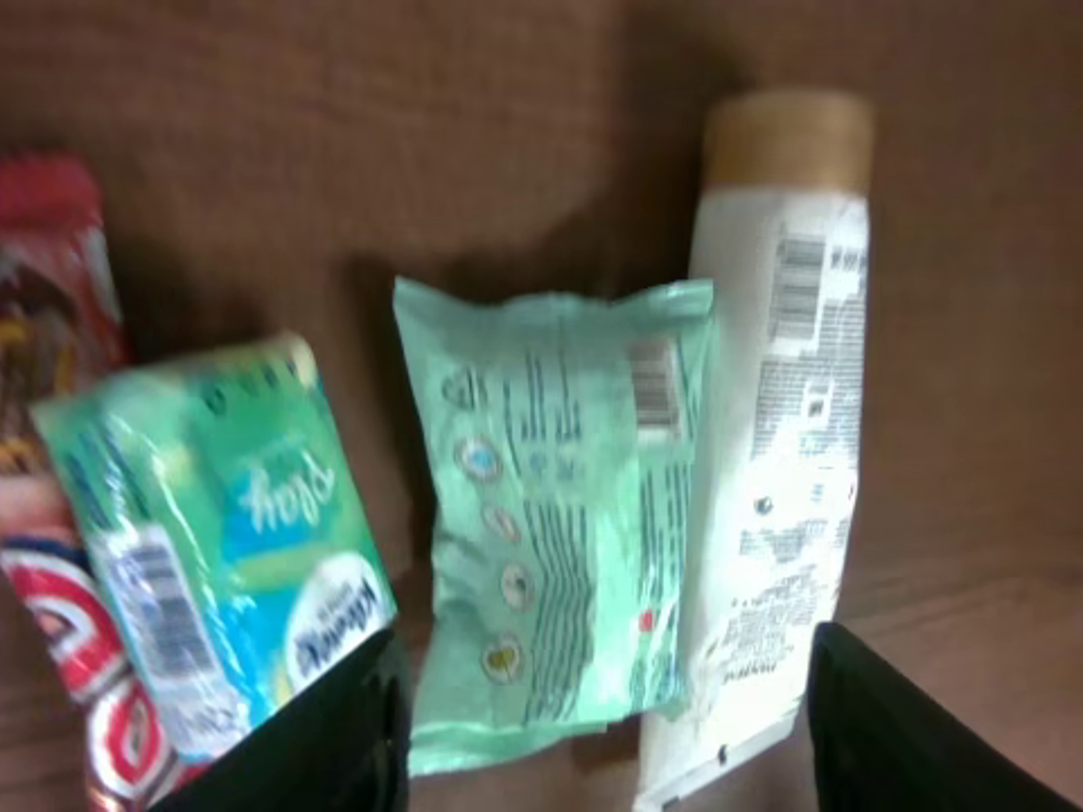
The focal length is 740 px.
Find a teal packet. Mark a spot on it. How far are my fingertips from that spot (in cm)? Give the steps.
Where the fingertips would meet: pixel (607, 667), depth ≈ 9.5 cm
Teal packet: pixel (553, 375), depth ≈ 18.0 cm
Forward = object depth - fingertip depth = 18.0 - 9.5 = 8.5 cm
Right of the fingertips ≈ -1.4 cm
Down from the fingertips ≈ -4.2 cm
Straight-line distance = √(forward² + right² + down²) = √(8.5² + (-1.4)² + (-4.2)²) = 9.6 cm
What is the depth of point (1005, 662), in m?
0.333
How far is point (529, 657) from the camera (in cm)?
18.4
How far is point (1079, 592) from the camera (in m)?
0.358
